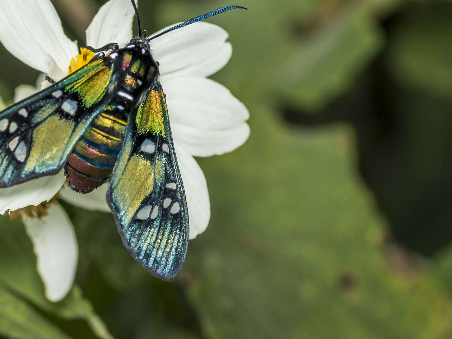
Give me the width of the iridescent moth, please. Use cm. Just the number. Answer: 2.1
